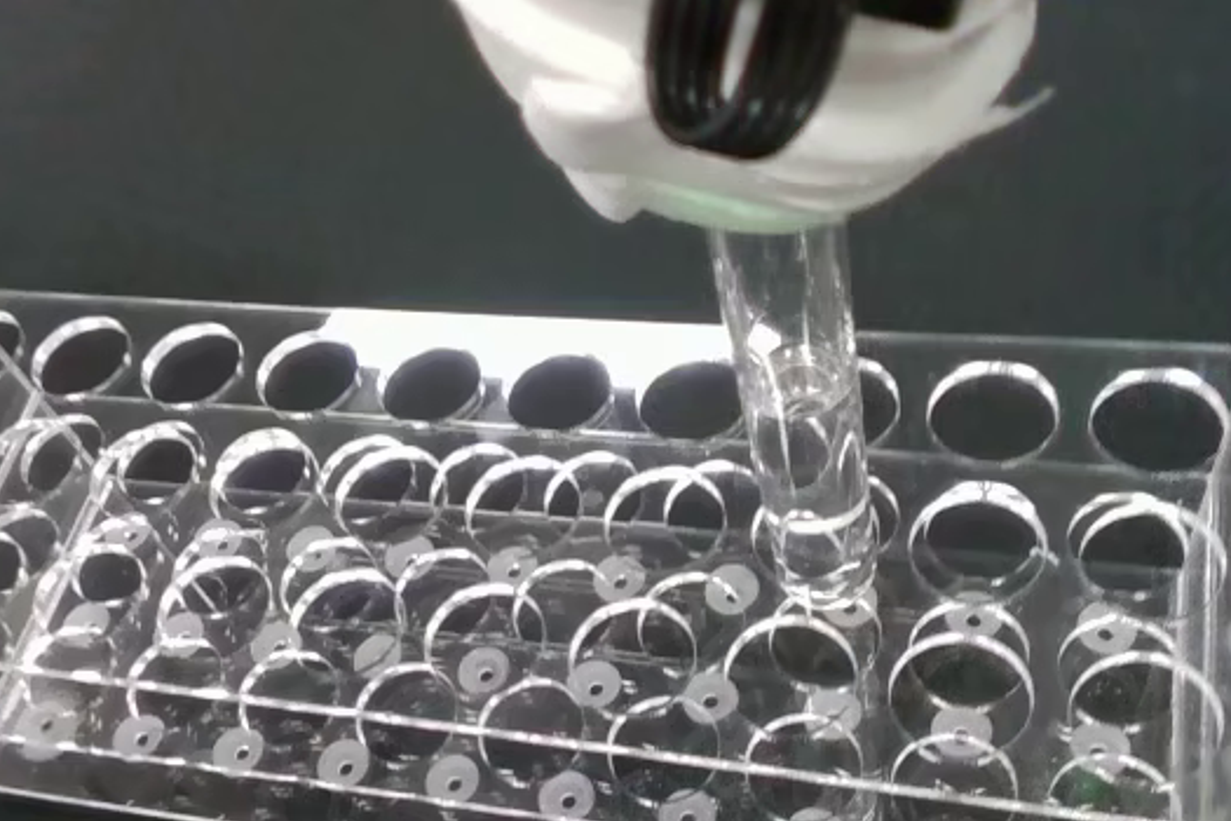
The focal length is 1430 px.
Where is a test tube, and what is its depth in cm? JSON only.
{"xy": [781, 282], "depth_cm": 16.6}
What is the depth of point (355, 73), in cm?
40.9
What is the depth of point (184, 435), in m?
0.273
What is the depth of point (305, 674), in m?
0.280
